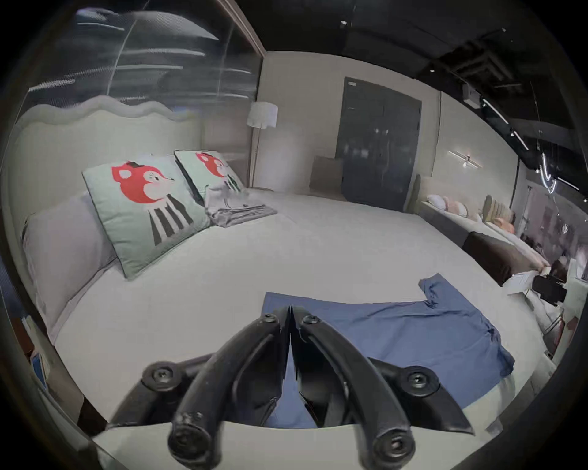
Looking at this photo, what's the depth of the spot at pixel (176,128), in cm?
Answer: 87.1
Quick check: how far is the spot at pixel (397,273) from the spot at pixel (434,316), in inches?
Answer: 7.9
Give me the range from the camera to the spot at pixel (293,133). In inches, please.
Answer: 96.2
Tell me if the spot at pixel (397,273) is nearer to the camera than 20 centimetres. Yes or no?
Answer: No.
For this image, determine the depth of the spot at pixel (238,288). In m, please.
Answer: 0.387
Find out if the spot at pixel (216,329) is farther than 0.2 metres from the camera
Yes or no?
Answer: Yes.
